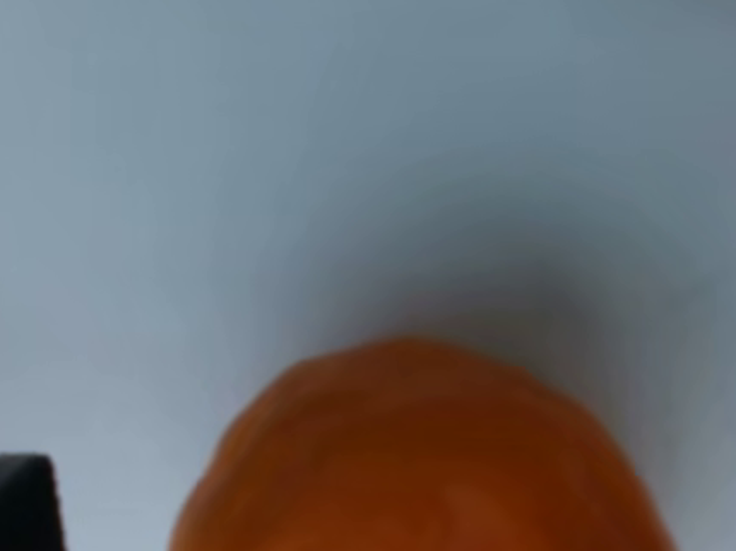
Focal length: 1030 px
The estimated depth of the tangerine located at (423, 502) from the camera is 13 cm.
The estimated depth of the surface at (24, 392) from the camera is 20 cm.
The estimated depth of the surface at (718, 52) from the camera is 18 cm.
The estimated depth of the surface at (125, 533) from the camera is 20 cm.
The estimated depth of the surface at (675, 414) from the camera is 18 cm.
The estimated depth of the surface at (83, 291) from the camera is 19 cm.
